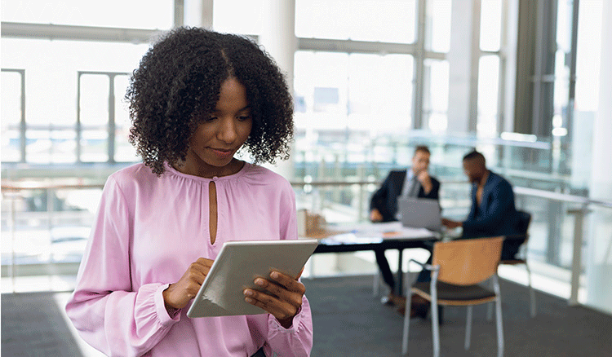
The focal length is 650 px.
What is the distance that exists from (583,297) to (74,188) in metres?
4.78

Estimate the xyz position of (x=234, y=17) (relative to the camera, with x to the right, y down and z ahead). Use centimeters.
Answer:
(-152, -344, 1388)

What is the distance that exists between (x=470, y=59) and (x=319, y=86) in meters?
3.63

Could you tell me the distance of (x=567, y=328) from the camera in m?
5.23

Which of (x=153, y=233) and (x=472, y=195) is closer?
(x=153, y=233)

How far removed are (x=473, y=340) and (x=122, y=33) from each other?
403 inches

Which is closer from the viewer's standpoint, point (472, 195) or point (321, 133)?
point (472, 195)

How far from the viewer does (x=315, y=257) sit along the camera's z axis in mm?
7176

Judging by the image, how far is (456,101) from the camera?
15789 mm

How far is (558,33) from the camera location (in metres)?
14.0

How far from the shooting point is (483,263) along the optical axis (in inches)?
167

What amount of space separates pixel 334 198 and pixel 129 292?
5699 millimetres

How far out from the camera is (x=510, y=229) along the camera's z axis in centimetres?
538

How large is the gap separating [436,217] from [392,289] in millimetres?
1135

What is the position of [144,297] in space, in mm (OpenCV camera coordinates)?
(-359, 266, 1450)

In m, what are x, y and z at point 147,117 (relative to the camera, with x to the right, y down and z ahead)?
(-0.37, -0.14, 1.52)

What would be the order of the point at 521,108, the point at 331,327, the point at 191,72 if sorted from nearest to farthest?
the point at 191,72 → the point at 331,327 → the point at 521,108

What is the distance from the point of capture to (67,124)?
12.7 meters

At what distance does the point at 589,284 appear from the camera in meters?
5.86

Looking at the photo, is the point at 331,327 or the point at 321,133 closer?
the point at 331,327

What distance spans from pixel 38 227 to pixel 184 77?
5.52 metres

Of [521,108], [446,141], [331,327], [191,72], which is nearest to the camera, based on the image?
[191,72]

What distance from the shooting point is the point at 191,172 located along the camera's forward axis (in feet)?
5.27
